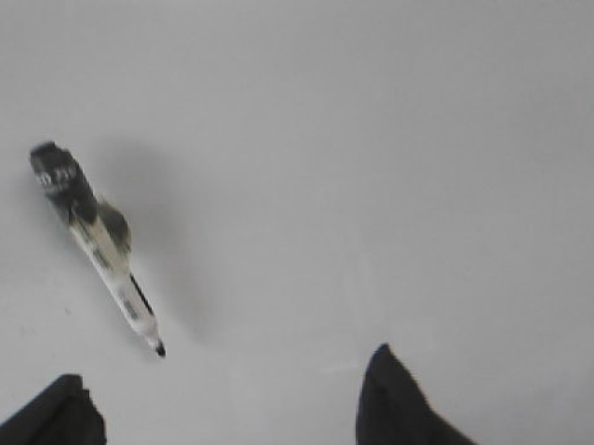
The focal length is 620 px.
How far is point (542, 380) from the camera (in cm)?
43.2
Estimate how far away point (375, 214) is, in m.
0.36
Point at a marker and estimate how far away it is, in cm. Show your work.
Pixel: (98, 228)
Endpoints: (44, 145), (152, 310)
Apparent size = √((152 − 44)² + (310 − 145)²) = 197 px
Physical size ≈ 10.4 cm
Depth = focal length × physical size ÷ apparent size = 620 × 10.4 ÷ 197 = 32.7 cm
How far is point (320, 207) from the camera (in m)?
0.35
